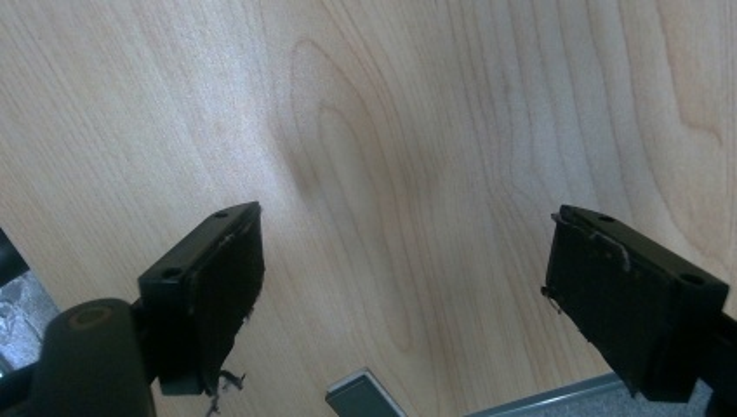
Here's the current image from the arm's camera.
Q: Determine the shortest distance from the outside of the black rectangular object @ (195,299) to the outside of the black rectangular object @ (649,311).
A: 8cm
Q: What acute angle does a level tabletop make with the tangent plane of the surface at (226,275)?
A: 85 deg
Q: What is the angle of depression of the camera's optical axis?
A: 72 deg
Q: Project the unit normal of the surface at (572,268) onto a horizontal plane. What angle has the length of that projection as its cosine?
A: 4 deg
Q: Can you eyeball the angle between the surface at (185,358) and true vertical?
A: 86 deg
